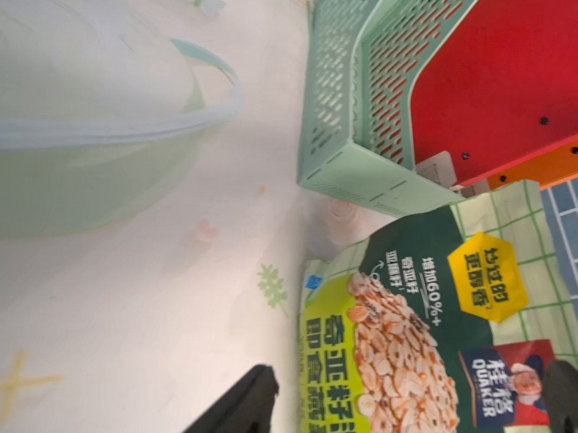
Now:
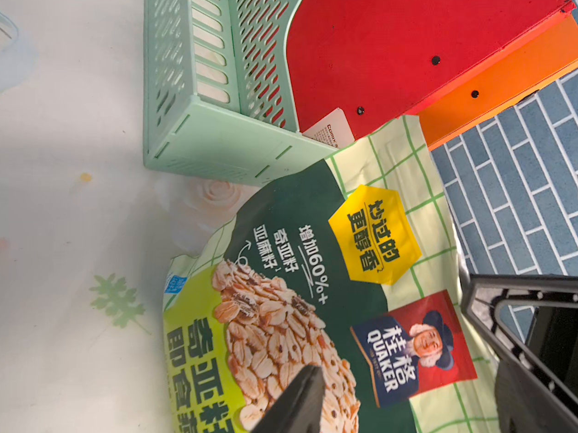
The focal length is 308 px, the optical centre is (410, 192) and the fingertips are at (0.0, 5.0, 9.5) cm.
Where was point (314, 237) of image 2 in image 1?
[434, 268]
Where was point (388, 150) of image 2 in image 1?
[507, 207]
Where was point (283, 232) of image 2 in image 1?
[409, 259]
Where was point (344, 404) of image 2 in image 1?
[444, 417]
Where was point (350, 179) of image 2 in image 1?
[469, 225]
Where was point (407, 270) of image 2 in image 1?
[515, 313]
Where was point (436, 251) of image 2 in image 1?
[543, 302]
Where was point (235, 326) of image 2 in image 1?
[362, 327]
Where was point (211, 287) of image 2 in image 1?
[347, 292]
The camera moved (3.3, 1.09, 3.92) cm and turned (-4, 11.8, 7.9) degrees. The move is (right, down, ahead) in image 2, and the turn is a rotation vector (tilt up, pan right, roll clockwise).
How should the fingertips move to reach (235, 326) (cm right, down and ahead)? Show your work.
In image 1: (362, 327)
Lens distortion: small
Corrected for the turn = (362, 327) rotated by (4, -11.8, -7.9) degrees = (315, 318)
Disparity in x = 315 − 235 = 80 px
Pixels from centre = 315 − 410 = -95 px
Depth = (focal length × move right − pixels from centre × move ahead) ÷ disparity = (308 × 3.3 − (-95) × 3.92) ÷ 80 = (1016.4 − (-372.4)) ÷ 80 = 1388.8 ÷ 80 = 17.4 cm
Right of the camera ≈ -9.9 cm
Down from the camera ≈ 7.1 cm
Offset = (right, down, depth) − fingertips = (-9.9, 7.1, 17.4) − (0.0, 5.0, 9.5) = (-9.9, 2.1, 7.9) cm
Between the fingers? no
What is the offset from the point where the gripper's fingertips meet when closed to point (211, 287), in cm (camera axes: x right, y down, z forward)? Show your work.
In image 1: (347, 292)
Lens distortion: small
Corrected for the turn = (347, 292) rotated by (4, -11.8, -7.9) degrees = (293, 286)
Disparity in x = 293 − 211 = 82 px
Pixels from centre = 293 − 410 = -117 px
Depth = (focal length × move right − pixels from centre × move ahead) ÷ disparity = (308 × 3.3 − (-117) × 3.92) ÷ 82 = (1016.4 − (-458.64)) ÷ 82 = 1475.04 ÷ 82 = 18.0 cm
Right of the camera ≈ -11.6 cm
Down from the camera ≈ 5.2 cm
Offset = (right, down, depth) − fingertips = (-11.6, 5.2, 18.0) − (0.0, 5.0, 9.5) = (-11.6, 0.2, 8.5) cm
Between the fingers? no
